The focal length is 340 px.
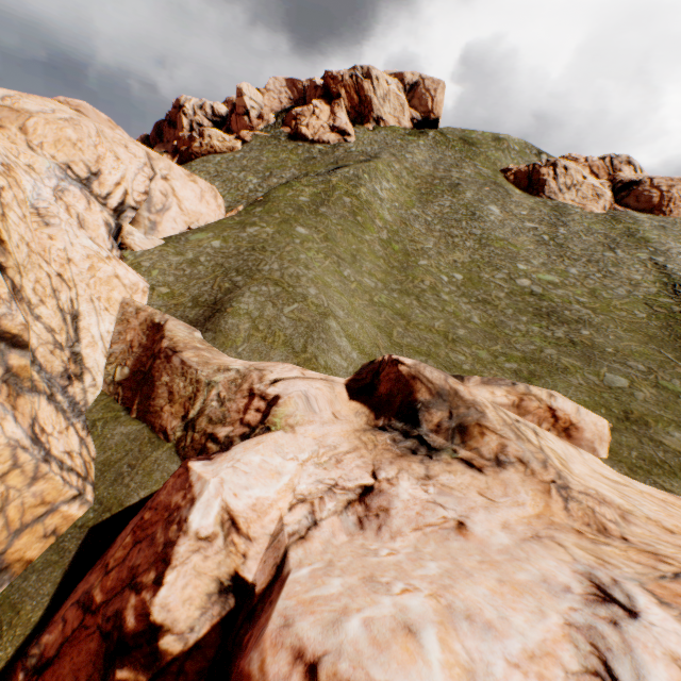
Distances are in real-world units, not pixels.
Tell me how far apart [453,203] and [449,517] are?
143 ft

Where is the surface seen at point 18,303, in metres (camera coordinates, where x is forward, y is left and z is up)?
(11.27, 10.65, 1.21)

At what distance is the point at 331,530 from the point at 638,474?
45.7ft

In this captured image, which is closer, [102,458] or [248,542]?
[248,542]

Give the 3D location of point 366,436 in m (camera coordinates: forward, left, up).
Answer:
(13.31, -1.02, -3.76)

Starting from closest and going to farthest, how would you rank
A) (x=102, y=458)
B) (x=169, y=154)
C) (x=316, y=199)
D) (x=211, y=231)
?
1. (x=102, y=458)
2. (x=211, y=231)
3. (x=316, y=199)
4. (x=169, y=154)

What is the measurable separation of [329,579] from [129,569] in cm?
495

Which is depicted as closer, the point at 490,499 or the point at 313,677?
the point at 313,677

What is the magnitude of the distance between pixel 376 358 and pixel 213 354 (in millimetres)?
8914

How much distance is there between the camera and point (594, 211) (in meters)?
46.6

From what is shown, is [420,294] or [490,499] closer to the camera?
[490,499]

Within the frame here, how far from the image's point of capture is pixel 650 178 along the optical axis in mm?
49062

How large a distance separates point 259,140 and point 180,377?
207 feet

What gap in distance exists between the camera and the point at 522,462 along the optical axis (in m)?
11.4

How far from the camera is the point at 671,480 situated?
14047 mm

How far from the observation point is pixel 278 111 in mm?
72500

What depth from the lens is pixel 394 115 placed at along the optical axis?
69750 millimetres

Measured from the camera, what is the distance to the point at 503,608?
5.59 metres

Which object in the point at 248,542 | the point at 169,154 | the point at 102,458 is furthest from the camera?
the point at 169,154

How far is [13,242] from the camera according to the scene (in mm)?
11695

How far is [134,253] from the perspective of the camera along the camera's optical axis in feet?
76.6

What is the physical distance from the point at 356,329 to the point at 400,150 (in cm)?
5188

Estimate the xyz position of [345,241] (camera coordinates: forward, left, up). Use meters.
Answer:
(30.00, -0.42, 8.77)
